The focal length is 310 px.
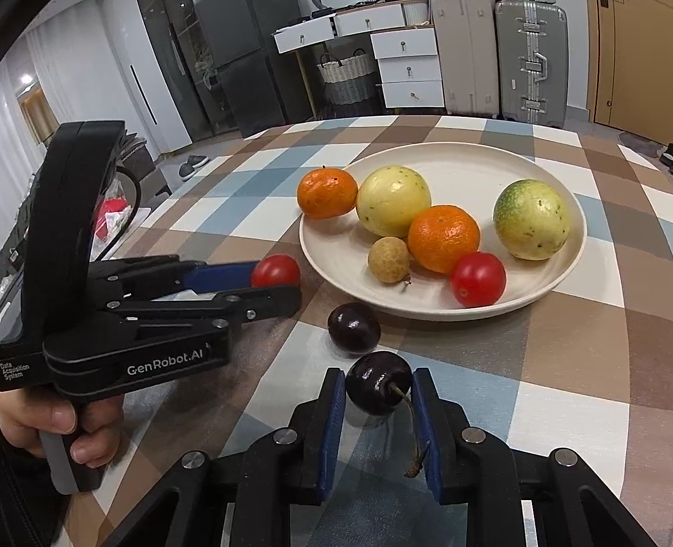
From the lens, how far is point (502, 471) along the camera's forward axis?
0.05 meters

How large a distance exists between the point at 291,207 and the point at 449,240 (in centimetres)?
17.7

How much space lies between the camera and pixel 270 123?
6.865ft

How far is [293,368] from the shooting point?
0.17 metres

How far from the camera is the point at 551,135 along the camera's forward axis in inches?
11.58

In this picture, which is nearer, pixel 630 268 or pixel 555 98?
pixel 630 268

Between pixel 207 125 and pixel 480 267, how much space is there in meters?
3.03

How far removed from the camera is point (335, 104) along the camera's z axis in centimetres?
182.9

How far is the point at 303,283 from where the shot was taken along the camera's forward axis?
211mm

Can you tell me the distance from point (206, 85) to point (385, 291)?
110.03 inches

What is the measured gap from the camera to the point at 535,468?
0.181 feet

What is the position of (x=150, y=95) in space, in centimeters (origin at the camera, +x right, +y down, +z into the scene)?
(-197.6, -186.4, 238.9)

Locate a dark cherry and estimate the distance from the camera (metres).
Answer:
[378, 389], 0.111 metres

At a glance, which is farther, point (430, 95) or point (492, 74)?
point (430, 95)

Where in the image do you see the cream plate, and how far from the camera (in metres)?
(463, 161), 0.250 metres

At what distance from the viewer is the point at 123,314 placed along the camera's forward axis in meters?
0.10

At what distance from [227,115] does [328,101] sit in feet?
3.30

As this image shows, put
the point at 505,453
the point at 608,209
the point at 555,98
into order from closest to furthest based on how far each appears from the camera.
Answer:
the point at 505,453
the point at 608,209
the point at 555,98

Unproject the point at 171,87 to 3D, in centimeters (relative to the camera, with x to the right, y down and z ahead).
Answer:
(-161.0, -176.6, 222.6)
